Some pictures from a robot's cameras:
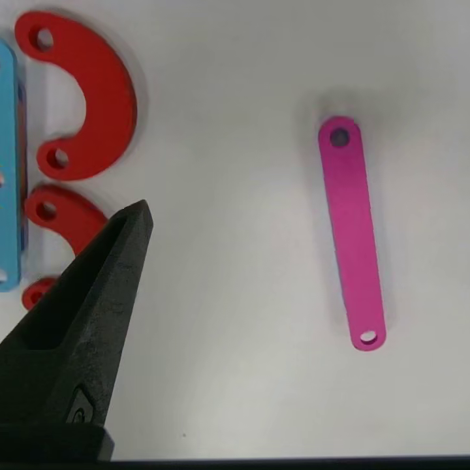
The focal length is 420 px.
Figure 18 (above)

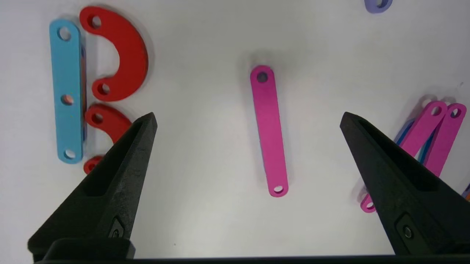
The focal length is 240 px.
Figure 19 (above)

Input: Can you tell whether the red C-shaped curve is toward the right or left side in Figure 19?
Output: left
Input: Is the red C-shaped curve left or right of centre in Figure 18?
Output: left
